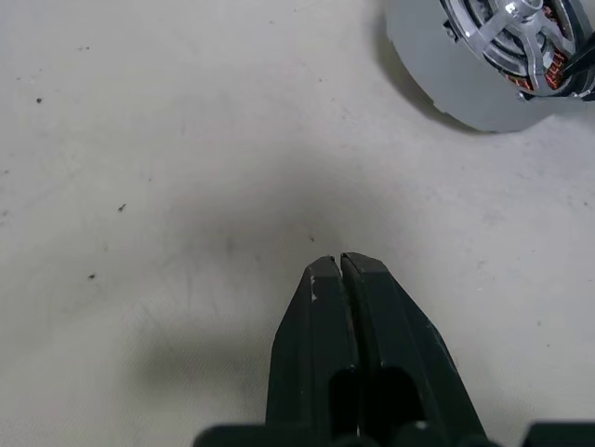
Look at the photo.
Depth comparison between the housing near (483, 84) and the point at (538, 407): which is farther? The housing near (483, 84).
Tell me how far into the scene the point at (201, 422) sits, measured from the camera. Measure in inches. 3.8 in.
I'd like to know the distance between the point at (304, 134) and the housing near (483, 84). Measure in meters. 0.069 m.
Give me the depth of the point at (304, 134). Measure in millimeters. 140 mm.
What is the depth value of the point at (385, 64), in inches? 6.3 in.
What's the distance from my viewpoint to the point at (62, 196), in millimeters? 114 mm.
